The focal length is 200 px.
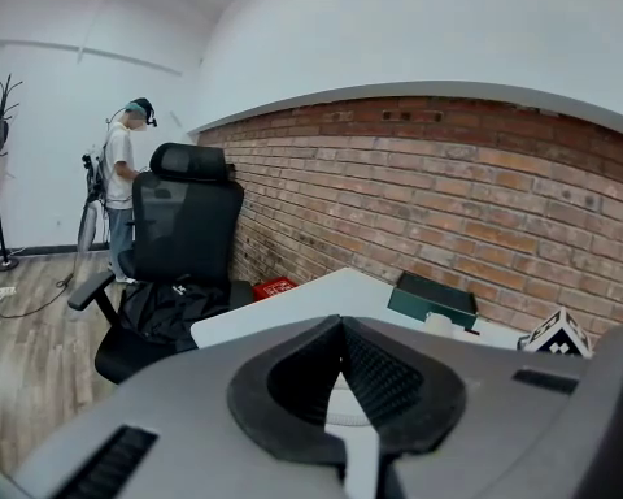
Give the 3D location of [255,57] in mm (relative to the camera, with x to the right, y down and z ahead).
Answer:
(-423, -1228, 921)

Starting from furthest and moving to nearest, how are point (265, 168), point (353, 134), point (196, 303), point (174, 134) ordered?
point (174, 134) → point (265, 168) → point (196, 303) → point (353, 134)

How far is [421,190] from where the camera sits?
57.7cm

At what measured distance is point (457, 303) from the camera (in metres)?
0.465

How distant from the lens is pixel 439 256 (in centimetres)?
57.2

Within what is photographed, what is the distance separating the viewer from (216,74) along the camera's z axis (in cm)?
137.3

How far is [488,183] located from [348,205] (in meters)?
0.522

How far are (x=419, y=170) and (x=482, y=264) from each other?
14.71 inches

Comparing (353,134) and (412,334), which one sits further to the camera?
(353,134)

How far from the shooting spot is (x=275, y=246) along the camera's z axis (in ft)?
3.792

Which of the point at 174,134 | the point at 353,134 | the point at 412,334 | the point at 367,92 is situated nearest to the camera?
the point at 412,334

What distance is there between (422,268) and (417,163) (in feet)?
1.216

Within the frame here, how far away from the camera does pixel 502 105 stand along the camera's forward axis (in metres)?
0.331

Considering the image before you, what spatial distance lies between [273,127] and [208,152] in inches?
17.56

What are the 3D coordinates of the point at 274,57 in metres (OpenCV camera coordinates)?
(-0.248, -1.049, 0.792)

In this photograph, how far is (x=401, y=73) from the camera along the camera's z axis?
1.350 ft

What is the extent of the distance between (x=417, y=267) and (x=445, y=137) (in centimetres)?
46.1

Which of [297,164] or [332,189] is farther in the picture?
[297,164]

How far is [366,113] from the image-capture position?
2.156ft

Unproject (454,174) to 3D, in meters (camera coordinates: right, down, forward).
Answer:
(0.454, -0.228, 0.492)

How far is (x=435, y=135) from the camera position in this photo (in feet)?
1.658

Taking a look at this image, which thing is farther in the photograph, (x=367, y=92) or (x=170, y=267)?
(x=170, y=267)

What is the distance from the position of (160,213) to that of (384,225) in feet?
3.198
